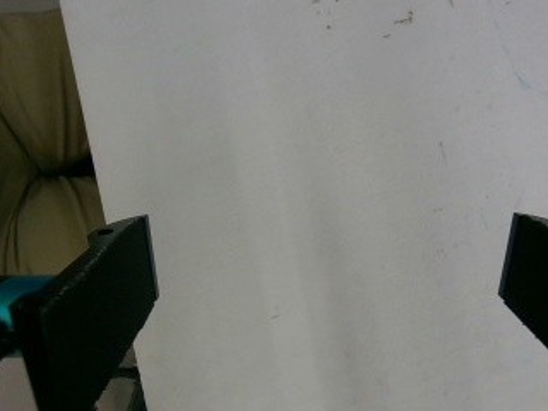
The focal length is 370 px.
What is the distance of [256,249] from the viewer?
254 millimetres

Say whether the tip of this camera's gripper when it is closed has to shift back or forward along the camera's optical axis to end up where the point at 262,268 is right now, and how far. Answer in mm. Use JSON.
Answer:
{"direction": "forward", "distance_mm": 140}

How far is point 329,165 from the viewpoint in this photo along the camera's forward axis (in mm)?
254

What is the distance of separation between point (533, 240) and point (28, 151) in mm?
499

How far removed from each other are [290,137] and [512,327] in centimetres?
19.2

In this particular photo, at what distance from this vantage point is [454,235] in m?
0.242

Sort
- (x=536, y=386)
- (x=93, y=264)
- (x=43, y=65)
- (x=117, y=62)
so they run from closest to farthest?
(x=93, y=264), (x=536, y=386), (x=117, y=62), (x=43, y=65)

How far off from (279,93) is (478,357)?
22.0 cm

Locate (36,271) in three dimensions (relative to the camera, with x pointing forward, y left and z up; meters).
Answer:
(0.379, 0.237, -0.066)

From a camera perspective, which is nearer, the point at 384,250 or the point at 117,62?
the point at 384,250

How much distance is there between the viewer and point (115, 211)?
0.265m

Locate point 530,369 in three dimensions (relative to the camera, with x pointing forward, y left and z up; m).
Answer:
(0.230, -0.163, -0.104)

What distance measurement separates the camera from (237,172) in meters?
0.260

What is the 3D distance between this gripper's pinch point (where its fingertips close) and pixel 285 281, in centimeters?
14.5

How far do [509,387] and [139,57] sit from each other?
0.337m

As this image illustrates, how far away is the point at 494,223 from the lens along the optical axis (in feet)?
0.789

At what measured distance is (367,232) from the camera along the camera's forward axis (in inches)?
9.76

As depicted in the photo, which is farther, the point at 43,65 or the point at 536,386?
the point at 43,65

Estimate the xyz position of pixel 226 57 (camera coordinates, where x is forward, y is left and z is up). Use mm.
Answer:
(268, 34, 106)

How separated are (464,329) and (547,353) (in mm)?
53

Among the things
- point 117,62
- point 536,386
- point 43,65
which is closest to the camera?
point 536,386

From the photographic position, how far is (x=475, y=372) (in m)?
0.233

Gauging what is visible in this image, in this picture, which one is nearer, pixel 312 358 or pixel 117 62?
pixel 312 358

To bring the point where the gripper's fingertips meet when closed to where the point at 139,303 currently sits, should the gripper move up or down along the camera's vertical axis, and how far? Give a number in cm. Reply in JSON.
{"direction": "down", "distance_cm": 1.7}

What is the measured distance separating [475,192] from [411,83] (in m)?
0.086

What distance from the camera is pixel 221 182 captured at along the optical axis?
0.260 m

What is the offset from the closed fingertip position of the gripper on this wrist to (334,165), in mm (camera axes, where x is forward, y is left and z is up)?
(142, -29, 34)
